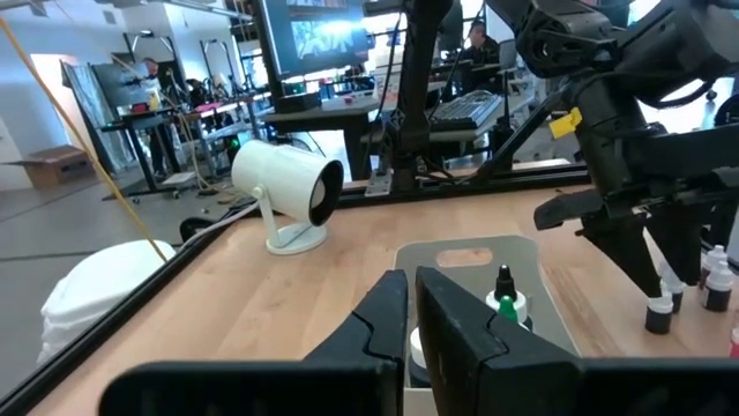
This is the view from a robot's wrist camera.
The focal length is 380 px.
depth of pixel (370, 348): 62 millimeters
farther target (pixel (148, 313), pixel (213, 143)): Pixel (213, 143)
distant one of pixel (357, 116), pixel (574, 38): Pixel (357, 116)
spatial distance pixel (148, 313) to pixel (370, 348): 562 millimeters
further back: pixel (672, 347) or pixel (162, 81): Pixel (162, 81)
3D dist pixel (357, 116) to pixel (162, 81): 3930 millimeters
